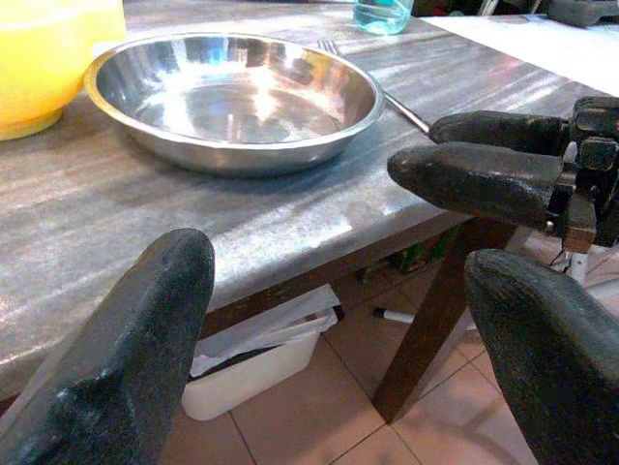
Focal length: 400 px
(1) checking depth order, the spot at pixel x=305, y=328 or the bowl seen at x=232, y=98 nearer the camera? Answer in a sentence.
Solution: Of the two, the spot at pixel x=305, y=328 and the bowl seen at x=232, y=98, the one nearest the camera is the bowl seen at x=232, y=98.
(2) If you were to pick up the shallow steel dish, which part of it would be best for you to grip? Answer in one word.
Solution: Rim
(3) How far away from the viewer does the spot at pixel x=251, y=174 sit? Answer in a sentence.
Solution: The z-distance from the camera to the spot at pixel x=251, y=174 is 8 inches.
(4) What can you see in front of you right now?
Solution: I see a shiny round metal dish on a grey streaked tabletop, with a fork behind it, something yellow to the left, and dark gripper fingers in the foreground.
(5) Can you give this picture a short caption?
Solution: Robot fingers reach toward a table set with kitchenware.
(6) Of the spot at pixel x=218, y=191 and the spot at pixel x=263, y=399, which one is farther from the camera? Answer in a sentence.
Solution: Comparing how far the spot at pixel x=263, y=399 and the spot at pixel x=218, y=191 are from the camera, the farther is the spot at pixel x=263, y=399.
